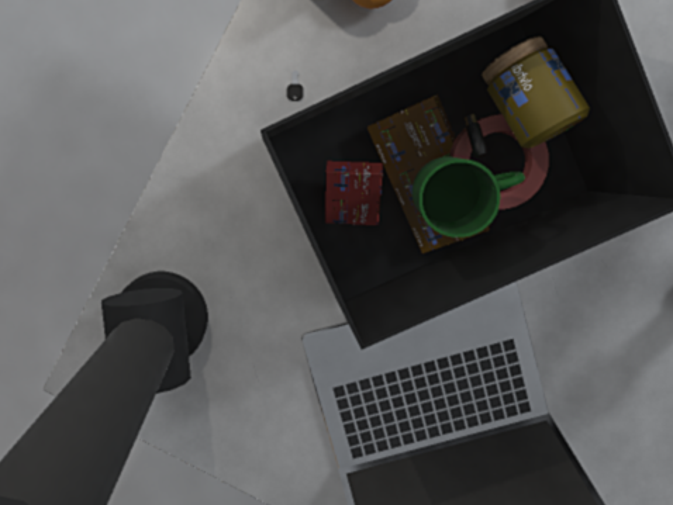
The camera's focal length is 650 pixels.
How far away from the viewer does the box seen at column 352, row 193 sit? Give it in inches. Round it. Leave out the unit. 34
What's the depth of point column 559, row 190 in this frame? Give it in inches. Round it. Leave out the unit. 37
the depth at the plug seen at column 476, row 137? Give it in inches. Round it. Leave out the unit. 31
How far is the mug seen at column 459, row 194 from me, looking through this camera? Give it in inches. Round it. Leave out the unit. 32
